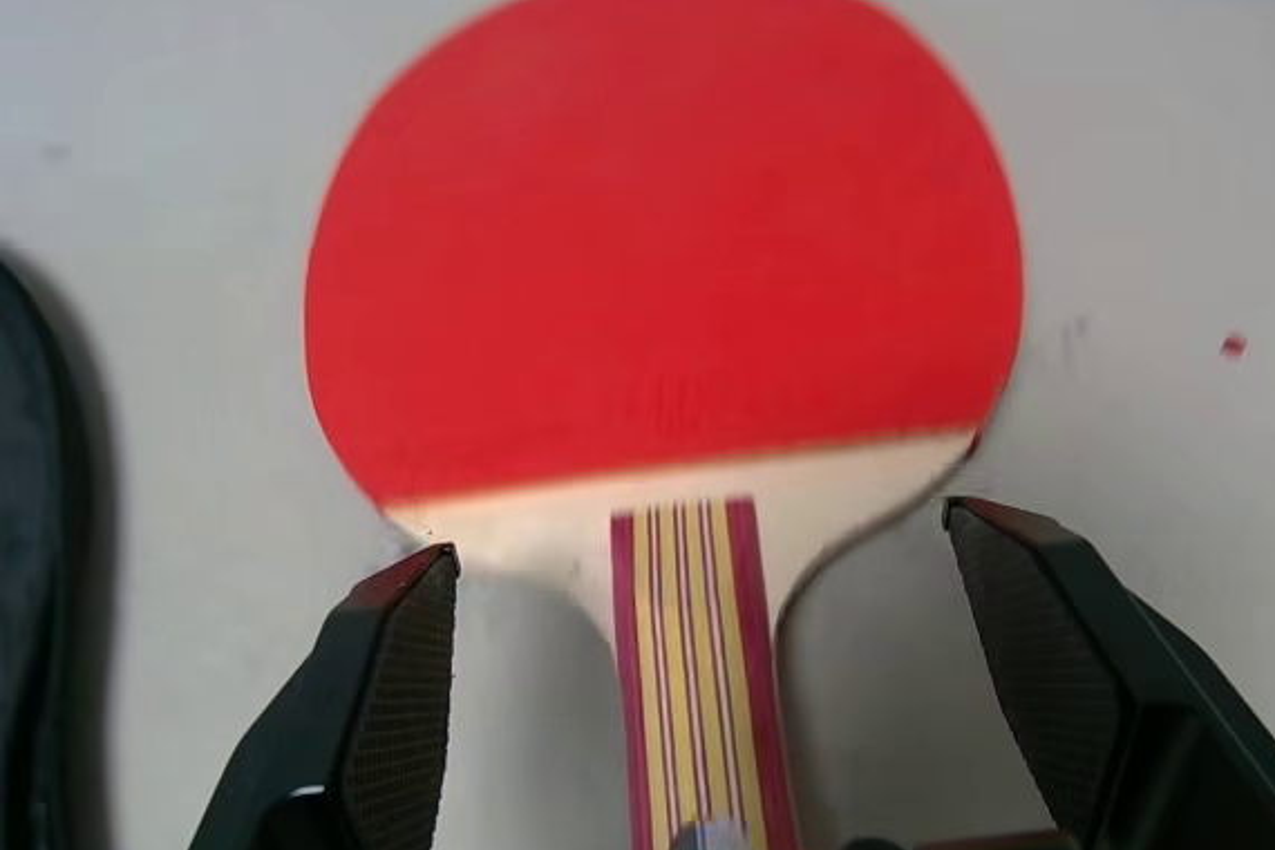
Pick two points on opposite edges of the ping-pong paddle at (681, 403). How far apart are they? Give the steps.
Real size ~ 15.0 cm
Edge pixels: (316, 239), (902, 502)
Apparent size = sqrt((902 - 316)**2 + (502 - 239)**2) = 642 px
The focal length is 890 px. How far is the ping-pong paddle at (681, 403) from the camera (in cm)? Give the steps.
Depth = focal length * real size / apparent size = 890 * 15.0 / 642 = 20.8 cm
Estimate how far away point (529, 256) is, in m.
0.203
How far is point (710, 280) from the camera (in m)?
0.199
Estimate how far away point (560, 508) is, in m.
0.181
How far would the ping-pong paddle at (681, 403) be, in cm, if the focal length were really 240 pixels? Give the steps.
Depth = focal length * real size / apparent size = 240 * 15.0 / 642 = 5.6 cm
